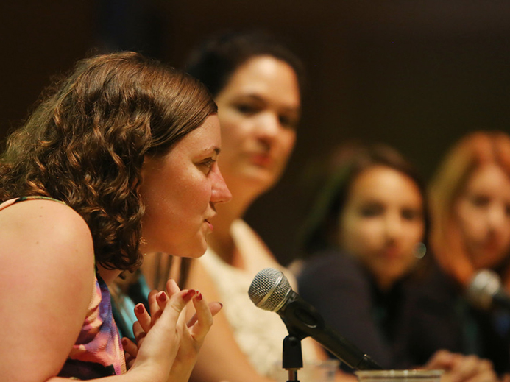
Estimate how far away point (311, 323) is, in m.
2.347
